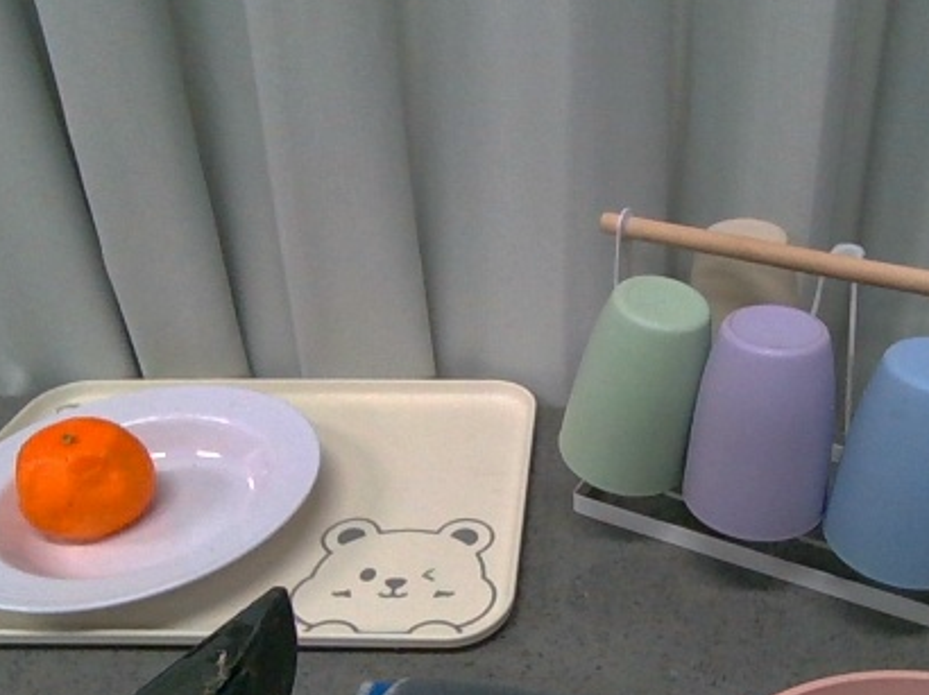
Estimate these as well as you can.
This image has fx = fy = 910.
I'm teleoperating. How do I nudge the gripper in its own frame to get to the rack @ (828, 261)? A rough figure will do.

0.13 m right, 0.10 m down, 0.39 m forward

